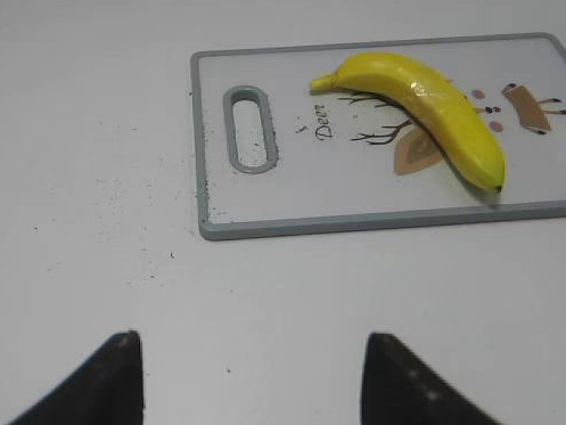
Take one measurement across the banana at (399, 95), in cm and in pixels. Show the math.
Actual size ≈ 16.1 cm
Endpoints: (343, 63), (503, 155)
Size in the image = √((503 − 343)² + (155 − 63)²) = 185 px
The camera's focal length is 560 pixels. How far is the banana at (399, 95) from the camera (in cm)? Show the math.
Depth = focal length × actual size ÷ size in the image = 560 × 16.1 ÷ 185 = 48.7 cm
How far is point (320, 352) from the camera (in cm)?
36.1
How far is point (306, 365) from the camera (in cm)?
35.5
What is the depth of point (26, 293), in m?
0.397
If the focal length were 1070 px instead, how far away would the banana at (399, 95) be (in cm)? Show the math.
Depth = focal length × actual size ÷ size in the image = 1070 × 16.1 ÷ 185 = 93.1 cm
